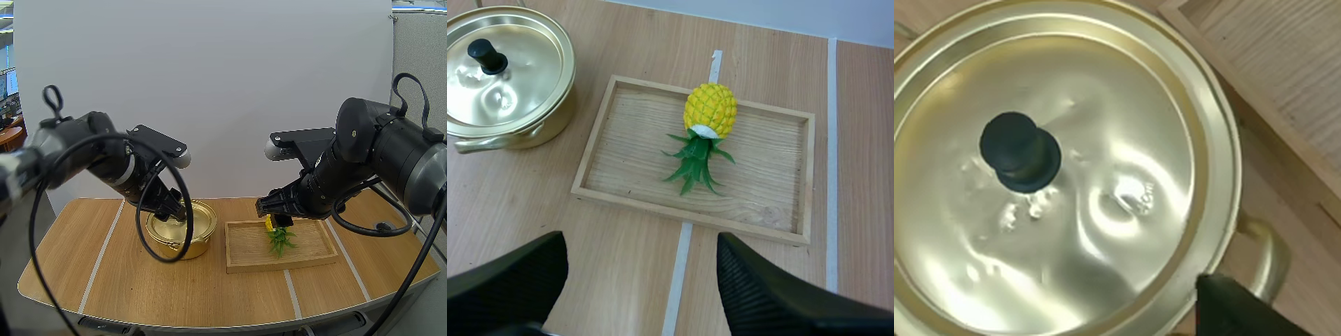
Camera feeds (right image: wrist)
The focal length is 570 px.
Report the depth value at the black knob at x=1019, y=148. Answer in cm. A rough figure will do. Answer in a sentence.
Along the camera's viewing axis, the black knob at x=1019, y=148 is 21 cm out.
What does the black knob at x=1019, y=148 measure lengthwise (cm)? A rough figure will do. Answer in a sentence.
The maximum extent of the black knob at x=1019, y=148 is roughly 3 cm.
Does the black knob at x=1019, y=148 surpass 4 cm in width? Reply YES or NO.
NO
